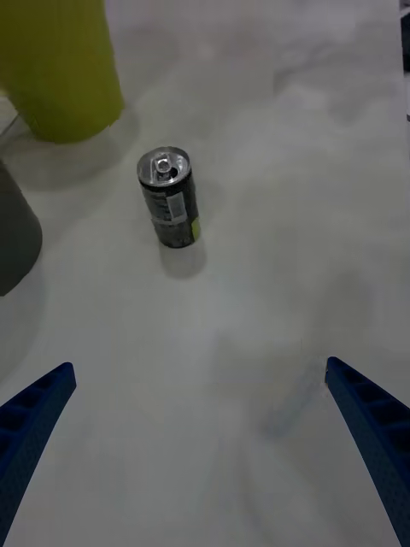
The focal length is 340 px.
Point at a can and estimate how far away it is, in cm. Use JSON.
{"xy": [166, 183], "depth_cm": 30.6}
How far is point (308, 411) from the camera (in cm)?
29.4
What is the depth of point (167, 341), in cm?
33.6
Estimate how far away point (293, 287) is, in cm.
35.5
